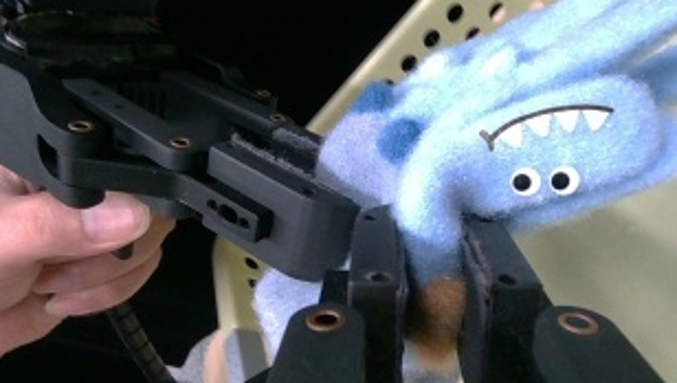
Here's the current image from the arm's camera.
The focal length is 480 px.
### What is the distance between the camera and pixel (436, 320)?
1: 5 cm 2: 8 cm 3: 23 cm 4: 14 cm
2

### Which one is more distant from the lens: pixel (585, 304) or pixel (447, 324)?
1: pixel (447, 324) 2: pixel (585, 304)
2

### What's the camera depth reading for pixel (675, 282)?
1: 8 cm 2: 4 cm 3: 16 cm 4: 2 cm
3

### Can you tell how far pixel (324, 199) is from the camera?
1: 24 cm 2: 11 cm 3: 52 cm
2

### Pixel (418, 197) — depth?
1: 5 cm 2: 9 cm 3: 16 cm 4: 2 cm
2

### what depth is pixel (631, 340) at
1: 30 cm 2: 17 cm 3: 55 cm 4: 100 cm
2

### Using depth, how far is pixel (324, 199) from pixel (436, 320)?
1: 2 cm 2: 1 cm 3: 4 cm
3

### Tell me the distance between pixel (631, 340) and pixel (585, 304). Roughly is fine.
2 cm

